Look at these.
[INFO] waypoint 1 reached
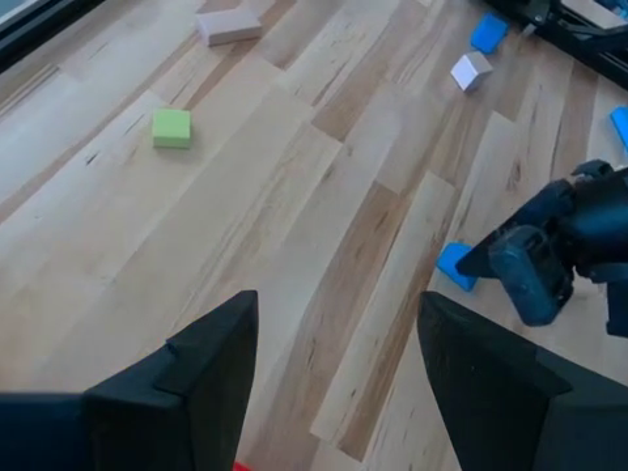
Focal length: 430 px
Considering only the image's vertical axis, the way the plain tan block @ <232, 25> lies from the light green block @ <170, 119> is up.
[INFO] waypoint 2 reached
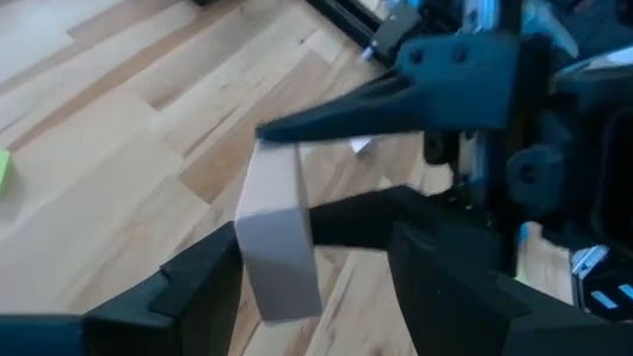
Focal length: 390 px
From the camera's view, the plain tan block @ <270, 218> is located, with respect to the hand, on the left.
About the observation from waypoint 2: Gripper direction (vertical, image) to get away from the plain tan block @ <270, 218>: down.
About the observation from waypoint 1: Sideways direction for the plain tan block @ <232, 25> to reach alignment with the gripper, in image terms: right.
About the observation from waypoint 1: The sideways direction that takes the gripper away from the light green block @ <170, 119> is right.
